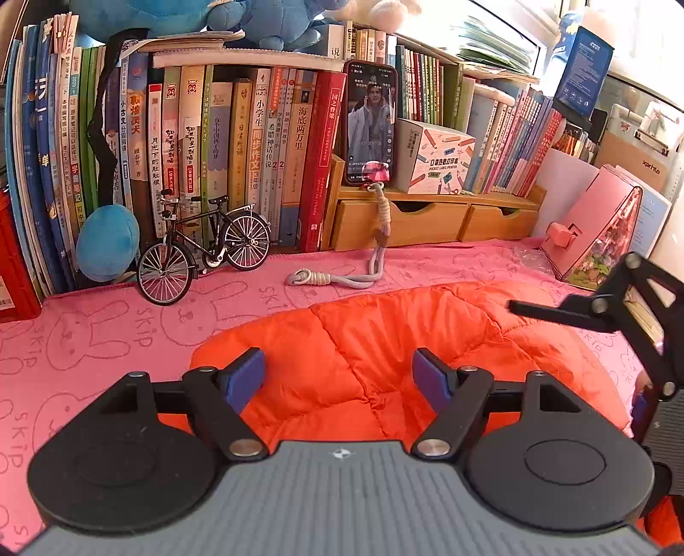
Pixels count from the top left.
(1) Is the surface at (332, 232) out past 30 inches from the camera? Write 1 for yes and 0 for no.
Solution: 0
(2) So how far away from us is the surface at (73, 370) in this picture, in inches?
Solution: 7.7 inches.
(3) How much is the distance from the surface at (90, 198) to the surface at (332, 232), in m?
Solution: 0.289 meters.
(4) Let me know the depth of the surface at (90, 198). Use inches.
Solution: 9.1 inches.
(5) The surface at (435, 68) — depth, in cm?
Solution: 38.4 centimeters.
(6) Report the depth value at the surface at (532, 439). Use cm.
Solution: 5.4 centimeters.
